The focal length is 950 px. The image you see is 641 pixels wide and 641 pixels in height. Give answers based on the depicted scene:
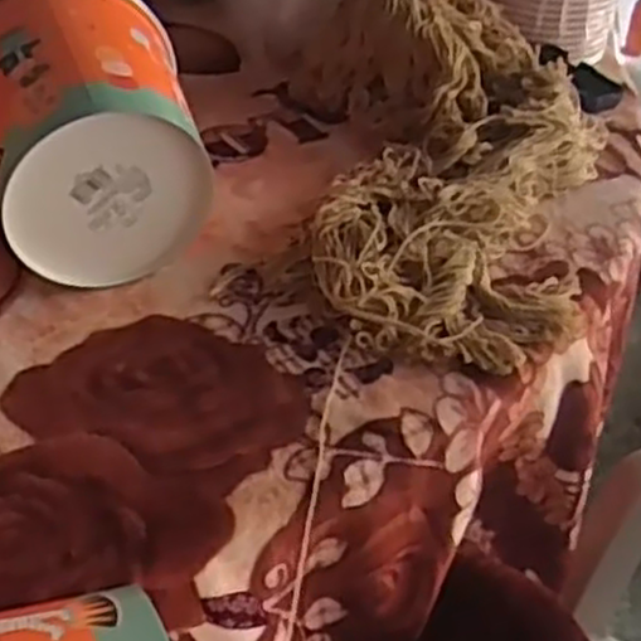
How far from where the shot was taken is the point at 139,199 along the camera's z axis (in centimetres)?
60.3

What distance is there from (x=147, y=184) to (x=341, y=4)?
313mm

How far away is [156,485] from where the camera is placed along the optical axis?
0.498m

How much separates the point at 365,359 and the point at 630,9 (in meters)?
1.323

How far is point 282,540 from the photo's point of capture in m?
0.501

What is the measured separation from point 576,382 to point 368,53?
1.083 feet

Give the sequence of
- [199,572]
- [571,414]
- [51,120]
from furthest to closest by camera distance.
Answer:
[571,414] > [51,120] > [199,572]

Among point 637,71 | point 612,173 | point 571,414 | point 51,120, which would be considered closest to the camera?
point 51,120

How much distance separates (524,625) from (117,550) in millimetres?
252

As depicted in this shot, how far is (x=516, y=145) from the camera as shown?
74.3cm

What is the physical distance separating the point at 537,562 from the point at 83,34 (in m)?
0.489

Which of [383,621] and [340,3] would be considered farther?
[340,3]

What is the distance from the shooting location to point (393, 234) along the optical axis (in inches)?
25.32

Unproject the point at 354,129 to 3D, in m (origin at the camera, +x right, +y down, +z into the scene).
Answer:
(0.029, -0.160, 0.809)

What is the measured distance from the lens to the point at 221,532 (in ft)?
1.582

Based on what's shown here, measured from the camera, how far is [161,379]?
0.563m

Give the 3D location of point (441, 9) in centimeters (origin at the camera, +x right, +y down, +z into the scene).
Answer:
(9.9, -25.4, 79.2)

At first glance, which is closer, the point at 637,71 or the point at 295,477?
the point at 295,477

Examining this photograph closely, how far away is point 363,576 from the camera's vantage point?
55.0cm

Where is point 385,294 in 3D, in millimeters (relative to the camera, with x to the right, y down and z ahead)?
(41, -16, 601)

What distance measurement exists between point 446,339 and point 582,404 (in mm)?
132

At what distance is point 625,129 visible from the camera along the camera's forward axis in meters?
0.858

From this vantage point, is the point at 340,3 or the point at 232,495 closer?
the point at 232,495
